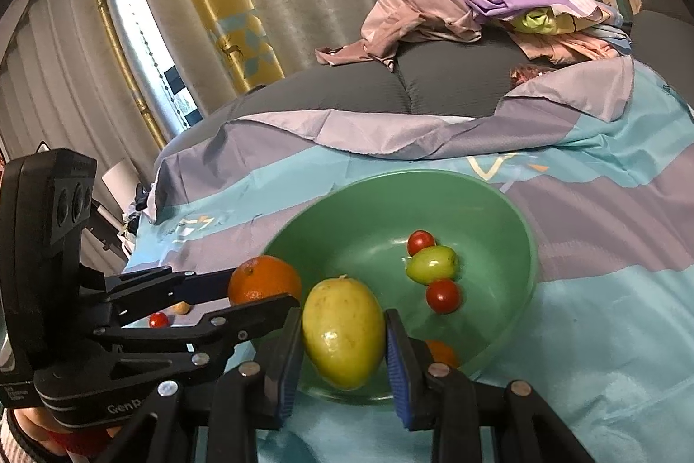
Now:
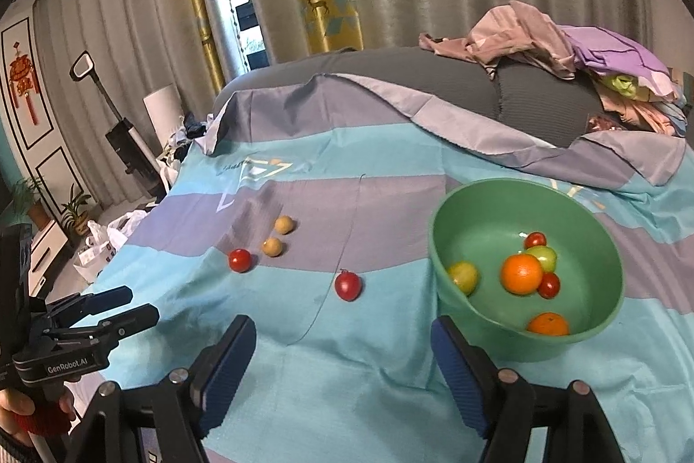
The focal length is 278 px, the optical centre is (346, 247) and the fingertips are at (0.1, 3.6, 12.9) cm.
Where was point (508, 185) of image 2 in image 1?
[381, 183]
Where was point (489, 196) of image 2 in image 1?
[361, 202]
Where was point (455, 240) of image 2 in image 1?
[328, 264]
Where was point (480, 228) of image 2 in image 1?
[362, 241]
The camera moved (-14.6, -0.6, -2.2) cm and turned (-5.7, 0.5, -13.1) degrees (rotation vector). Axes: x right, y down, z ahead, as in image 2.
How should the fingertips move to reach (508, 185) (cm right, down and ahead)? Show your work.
Same point in image 1: (381, 183)
Lens distortion: too large to triangulate
Depth ~ 27.6 cm
Right of the camera ~ 18.7 cm
Down from the camera ~ -7.1 cm
Offset = (right, down, depth) - fingertips = (18.7, -7.1, 27.6) - (0.1, 3.6, 12.9) = (18.6, -10.7, 14.7) cm
Between the fingers? no
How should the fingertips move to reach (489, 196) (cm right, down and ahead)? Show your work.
Same point in image 1: (361, 202)
Lens distortion: too large to triangulate
Depth ~ 28.5 cm
Right of the camera ~ 16.4 cm
Down from the camera ~ -5.8 cm
Offset = (right, down, depth) - fingertips = (16.4, -5.8, 28.5) - (0.1, 3.6, 12.9) = (16.3, -9.4, 15.6) cm
Between the fingers? no
